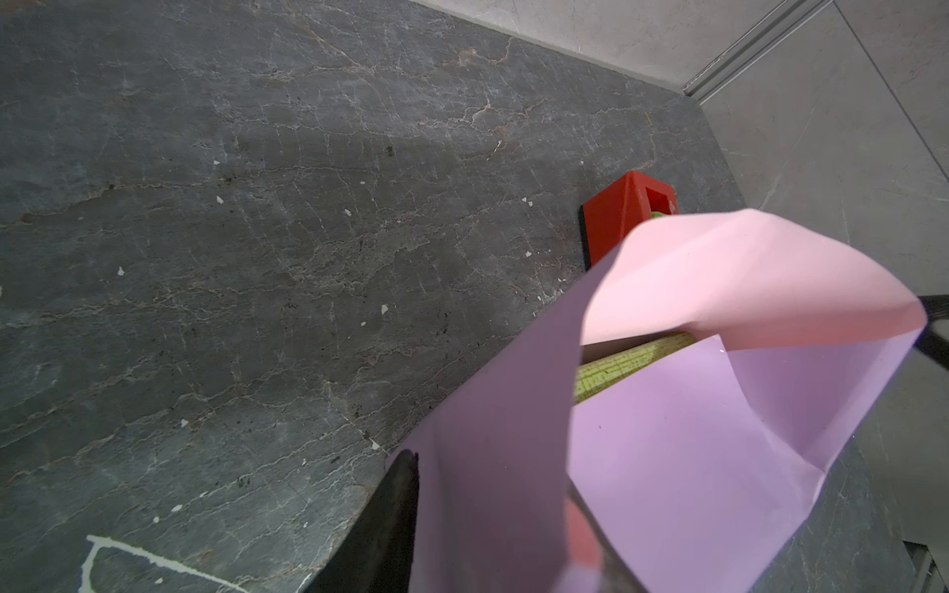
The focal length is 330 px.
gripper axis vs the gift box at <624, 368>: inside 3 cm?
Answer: no
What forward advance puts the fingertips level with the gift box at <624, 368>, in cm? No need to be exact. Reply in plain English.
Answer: Along where the gripper points, the separation between its tips and the gift box at <624, 368> is 3 cm.
